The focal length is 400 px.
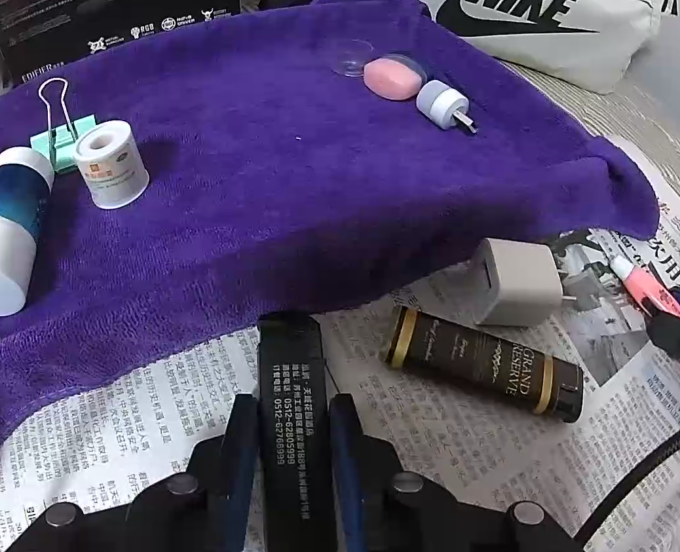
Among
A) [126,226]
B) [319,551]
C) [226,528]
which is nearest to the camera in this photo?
[226,528]

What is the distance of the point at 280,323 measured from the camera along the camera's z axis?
0.130 m

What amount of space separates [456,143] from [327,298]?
0.126 m

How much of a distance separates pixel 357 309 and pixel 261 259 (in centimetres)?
4.9

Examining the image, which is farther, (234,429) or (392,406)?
(392,406)

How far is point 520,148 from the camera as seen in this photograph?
0.673 ft

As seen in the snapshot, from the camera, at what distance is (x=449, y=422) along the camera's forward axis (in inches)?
4.97

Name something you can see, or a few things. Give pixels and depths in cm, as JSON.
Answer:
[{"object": "black bar", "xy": [295, 433], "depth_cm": 10.9}]

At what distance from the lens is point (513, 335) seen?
0.147 metres

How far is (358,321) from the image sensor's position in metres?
0.145

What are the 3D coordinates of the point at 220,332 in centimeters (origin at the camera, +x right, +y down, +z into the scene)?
(-4.0, 1.9, 12.9)

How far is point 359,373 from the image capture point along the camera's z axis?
0.438 ft

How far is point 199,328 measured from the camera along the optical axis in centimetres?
12.1

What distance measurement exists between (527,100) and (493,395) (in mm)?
167

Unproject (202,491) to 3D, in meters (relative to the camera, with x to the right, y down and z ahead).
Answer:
(-0.027, 0.043, 0.068)

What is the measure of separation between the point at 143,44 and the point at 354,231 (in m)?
0.206

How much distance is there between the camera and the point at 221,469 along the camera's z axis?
3.06 inches

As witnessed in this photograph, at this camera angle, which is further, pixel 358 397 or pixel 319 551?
pixel 358 397
